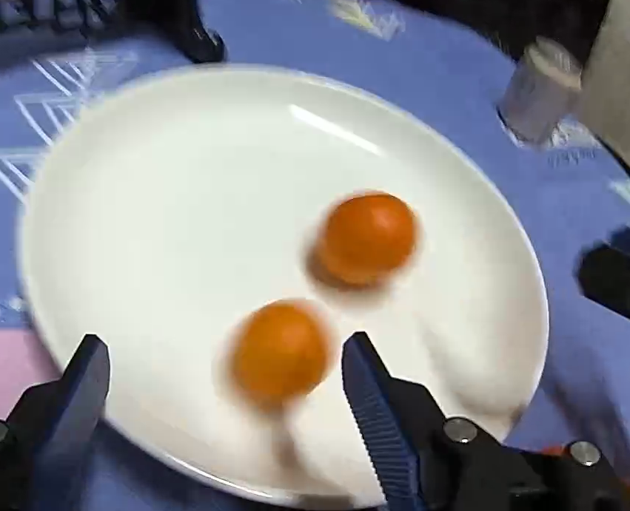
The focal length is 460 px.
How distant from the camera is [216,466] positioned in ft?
0.412

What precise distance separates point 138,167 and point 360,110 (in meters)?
0.149

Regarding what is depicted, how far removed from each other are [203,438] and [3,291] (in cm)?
11.1

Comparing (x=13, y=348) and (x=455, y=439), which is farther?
(x=13, y=348)

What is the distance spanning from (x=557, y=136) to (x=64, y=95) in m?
0.467

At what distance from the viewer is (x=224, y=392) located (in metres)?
0.168

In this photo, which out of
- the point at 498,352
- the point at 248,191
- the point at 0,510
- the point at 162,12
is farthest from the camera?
the point at 162,12

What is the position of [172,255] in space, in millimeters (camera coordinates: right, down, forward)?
(-65, 0, 201)

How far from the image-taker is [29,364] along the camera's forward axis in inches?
5.99

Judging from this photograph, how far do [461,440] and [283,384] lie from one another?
0.085 m

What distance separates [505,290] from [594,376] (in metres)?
0.096

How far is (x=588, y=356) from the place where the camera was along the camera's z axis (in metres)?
0.250

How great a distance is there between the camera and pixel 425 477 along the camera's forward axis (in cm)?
7.3

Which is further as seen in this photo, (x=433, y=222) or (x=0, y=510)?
(x=433, y=222)

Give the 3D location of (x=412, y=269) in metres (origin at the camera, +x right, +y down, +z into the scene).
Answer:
(0.053, 0.008, 0.243)

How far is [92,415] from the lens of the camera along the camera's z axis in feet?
0.307

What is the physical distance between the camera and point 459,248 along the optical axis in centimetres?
26.0

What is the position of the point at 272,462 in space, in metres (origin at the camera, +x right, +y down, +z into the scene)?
(-0.012, 0.073, 0.149)

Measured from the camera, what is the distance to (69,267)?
0.533 ft

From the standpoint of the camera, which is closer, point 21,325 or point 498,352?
point 21,325

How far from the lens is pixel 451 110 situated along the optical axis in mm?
390

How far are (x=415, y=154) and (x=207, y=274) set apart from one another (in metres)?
0.160

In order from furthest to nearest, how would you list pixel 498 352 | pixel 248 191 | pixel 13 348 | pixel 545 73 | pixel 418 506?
pixel 545 73, pixel 248 191, pixel 498 352, pixel 13 348, pixel 418 506
